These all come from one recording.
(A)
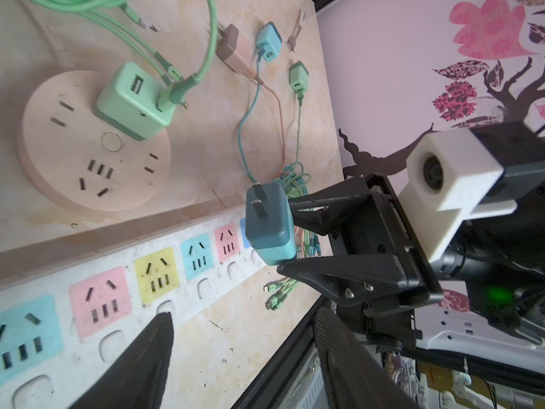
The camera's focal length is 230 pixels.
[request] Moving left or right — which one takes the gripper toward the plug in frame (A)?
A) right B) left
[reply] B)
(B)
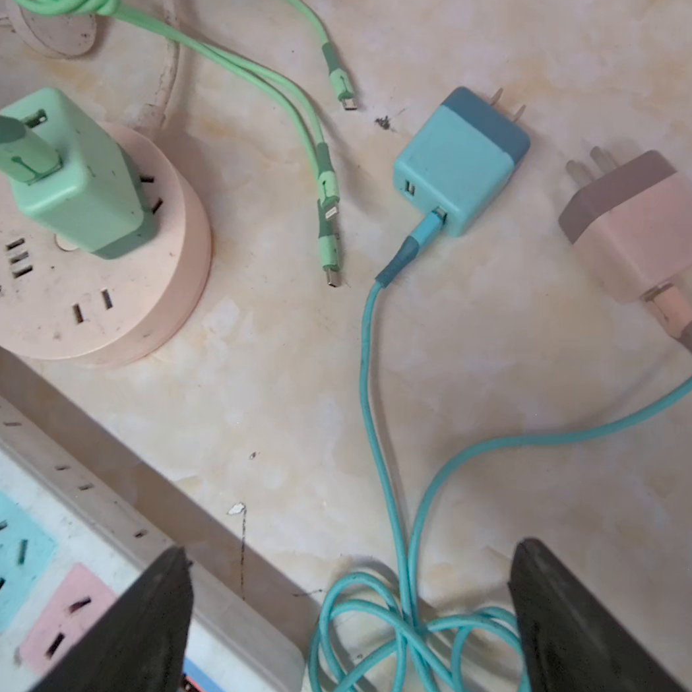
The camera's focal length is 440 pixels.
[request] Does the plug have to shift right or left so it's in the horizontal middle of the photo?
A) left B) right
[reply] A)
